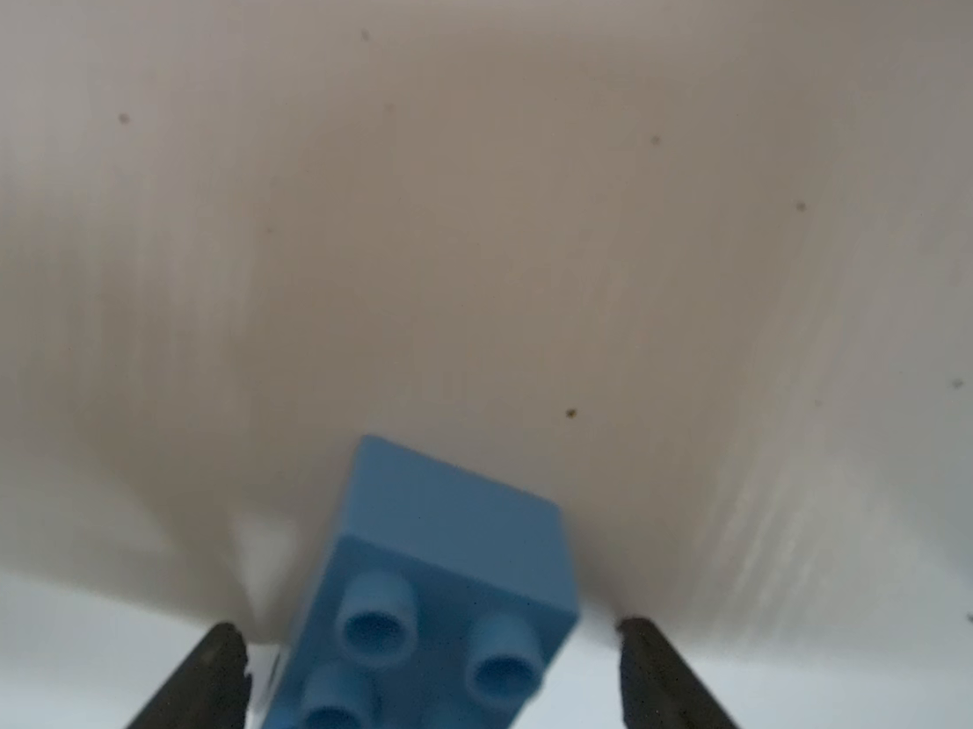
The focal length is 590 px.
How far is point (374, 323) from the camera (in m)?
0.083
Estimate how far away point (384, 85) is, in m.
0.070
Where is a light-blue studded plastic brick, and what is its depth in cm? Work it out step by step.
Pixel: (442, 609)
Edges: (292, 644), (512, 721)
Apparent size = sqrt((512 - 292)^2 + (721 - 644)^2) = 233 px
Physical size: about 3.1 cm
Depth = focal length * physical size / apparent size = 590 * 3.1 / 233 = 7.8 cm
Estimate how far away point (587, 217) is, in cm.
7.7
